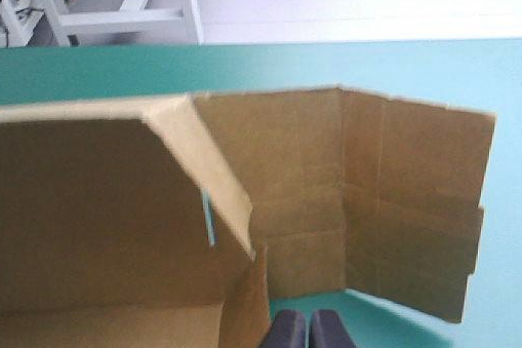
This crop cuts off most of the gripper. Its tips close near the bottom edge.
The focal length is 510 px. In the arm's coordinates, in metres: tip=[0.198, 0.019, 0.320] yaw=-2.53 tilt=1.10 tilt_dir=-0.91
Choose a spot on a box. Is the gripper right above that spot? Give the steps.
Box: pixel (155, 307)
Where the gripper would land: below the picture
Gap right in the picture ≈ -0.142 m
Gap up in the picture ≈ 0.162 m
Picture right, in the arm's axes = (cos(yaw), sin(yaw)) = (cos(-2.53), sin(-2.53)) = (-0.819, -0.574)
Picture up, in the arm's axes = (-sin(yaw), cos(yaw)) = (0.574, -0.819)
Move = gap right × picture right + gap up × picture up = -0.142 × (-0.819, -0.574) + 0.162 × (0.574, -0.819) = (0.209, -0.051) m
Target = tip + move = (0.198, 0.019) + (0.209, -0.051) = (0.407, -0.032) m
Distance to move = √(0.209² + (-0.051)²) = 0.215 m
Lined up (within 0.02 m)? 0.215 ≥ 0.02, so no
